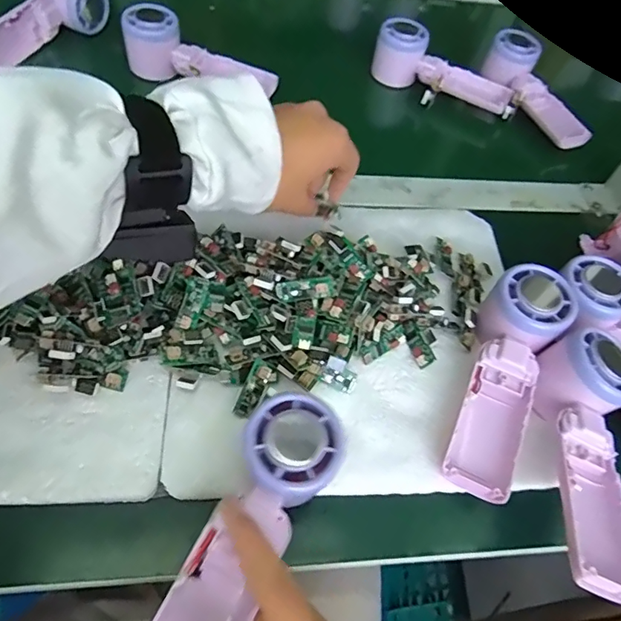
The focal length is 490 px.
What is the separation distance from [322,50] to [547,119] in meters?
0.521

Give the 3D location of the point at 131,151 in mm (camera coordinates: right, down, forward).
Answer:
(-85, -76, 232)

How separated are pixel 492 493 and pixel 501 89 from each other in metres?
0.456

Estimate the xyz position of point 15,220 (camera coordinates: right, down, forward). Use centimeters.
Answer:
(-12.4, -3.8, 20.5)

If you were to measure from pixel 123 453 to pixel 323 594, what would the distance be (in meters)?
0.208

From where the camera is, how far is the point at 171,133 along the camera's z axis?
24.9cm

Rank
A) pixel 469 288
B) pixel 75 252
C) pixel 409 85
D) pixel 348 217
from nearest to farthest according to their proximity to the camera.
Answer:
1. pixel 75 252
2. pixel 469 288
3. pixel 348 217
4. pixel 409 85

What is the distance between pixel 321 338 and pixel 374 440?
7.8 cm

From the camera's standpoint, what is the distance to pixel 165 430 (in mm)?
315

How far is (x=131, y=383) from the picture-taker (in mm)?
324

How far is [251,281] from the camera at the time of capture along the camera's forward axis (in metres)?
0.340

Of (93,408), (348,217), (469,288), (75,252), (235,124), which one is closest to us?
(75,252)

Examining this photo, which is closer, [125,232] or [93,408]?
[125,232]

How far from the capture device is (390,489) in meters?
0.315

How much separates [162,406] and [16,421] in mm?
87

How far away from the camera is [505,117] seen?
0.548 metres

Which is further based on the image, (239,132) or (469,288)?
(469,288)

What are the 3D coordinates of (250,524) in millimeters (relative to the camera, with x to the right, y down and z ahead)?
(-28, 101, 229)

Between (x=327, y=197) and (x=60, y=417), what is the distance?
0.252 meters

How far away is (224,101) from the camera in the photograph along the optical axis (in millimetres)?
268

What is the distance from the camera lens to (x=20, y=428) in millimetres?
301

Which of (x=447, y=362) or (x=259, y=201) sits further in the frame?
(x=447, y=362)

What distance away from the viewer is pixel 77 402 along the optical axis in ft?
1.023
